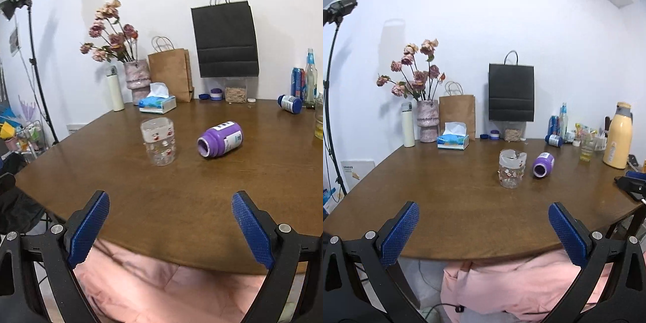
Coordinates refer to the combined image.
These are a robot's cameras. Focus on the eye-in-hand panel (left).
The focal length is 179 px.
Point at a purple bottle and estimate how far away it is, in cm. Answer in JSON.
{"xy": [220, 138], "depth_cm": 35.4}
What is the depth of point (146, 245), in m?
0.215
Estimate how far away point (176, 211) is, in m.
0.267
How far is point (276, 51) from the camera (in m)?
0.629
